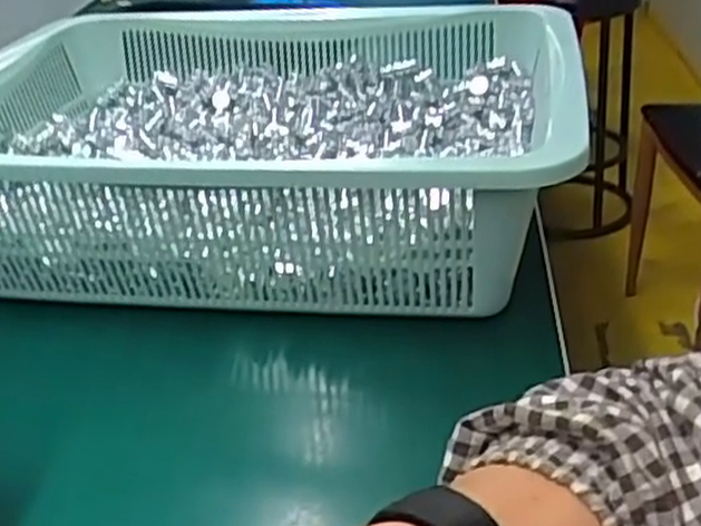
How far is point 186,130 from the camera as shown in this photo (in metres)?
0.711

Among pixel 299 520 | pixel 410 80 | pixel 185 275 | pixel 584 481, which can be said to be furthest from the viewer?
pixel 410 80

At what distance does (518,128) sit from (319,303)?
232 mm

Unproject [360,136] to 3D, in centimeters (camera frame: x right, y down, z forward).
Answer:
(0.8, -10.2, 69.8)

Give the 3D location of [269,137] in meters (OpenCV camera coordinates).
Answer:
(-0.063, -0.098, 0.678)

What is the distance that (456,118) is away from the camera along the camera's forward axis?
699 mm

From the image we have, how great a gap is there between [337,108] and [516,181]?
320 mm

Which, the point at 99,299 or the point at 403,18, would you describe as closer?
the point at 99,299

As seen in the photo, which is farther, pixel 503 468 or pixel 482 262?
pixel 482 262

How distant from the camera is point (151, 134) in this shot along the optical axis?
710mm

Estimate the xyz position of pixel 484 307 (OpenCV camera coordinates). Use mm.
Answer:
(79, 26, 512)

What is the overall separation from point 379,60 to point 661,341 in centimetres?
157.9

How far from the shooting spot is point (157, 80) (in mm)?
758

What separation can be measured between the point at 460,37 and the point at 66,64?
0.341 meters

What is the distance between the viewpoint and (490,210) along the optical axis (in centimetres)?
46.3

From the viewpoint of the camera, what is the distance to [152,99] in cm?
74.4

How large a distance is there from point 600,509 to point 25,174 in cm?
34.6

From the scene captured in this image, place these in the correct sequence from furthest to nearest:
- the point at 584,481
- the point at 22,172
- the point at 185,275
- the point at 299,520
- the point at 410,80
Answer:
the point at 410,80
the point at 185,275
the point at 22,172
the point at 299,520
the point at 584,481

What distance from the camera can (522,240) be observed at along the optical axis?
0.482m

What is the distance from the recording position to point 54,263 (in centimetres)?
54.1

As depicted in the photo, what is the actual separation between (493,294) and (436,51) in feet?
0.936

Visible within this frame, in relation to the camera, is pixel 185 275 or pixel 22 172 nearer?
pixel 22 172

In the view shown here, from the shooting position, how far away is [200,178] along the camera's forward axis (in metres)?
0.464
